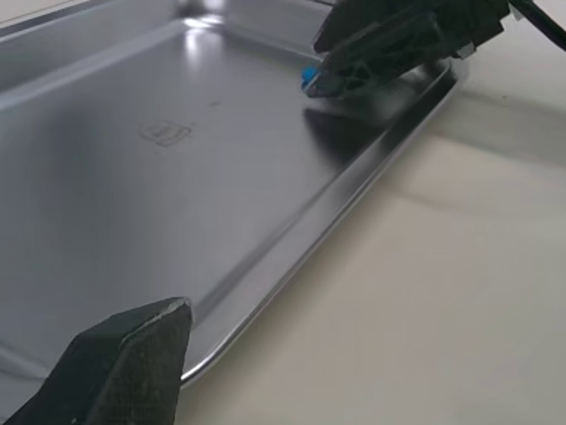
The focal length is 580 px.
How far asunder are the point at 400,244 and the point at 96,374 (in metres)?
0.165

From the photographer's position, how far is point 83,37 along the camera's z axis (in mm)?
341

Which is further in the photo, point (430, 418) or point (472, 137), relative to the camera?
point (472, 137)

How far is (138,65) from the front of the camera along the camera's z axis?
34.8cm

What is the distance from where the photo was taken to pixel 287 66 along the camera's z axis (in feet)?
1.164

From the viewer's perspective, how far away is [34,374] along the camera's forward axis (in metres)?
0.165

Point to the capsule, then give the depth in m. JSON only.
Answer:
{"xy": [309, 75], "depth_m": 0.329}

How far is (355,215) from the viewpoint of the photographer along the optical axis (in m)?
0.233

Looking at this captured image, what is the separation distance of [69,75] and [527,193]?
244 mm

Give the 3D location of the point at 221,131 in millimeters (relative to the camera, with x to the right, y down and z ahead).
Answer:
(-29, -38, 287)

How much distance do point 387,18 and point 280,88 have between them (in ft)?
0.247

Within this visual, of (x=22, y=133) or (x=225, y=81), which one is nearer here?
(x=22, y=133)

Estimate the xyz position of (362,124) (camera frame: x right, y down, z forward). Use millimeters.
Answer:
(41, -45, 296)

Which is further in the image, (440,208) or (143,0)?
(143,0)

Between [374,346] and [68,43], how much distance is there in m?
0.250

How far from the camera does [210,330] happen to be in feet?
0.517

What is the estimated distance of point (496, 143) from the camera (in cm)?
28.8

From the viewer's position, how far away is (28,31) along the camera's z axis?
0.317m
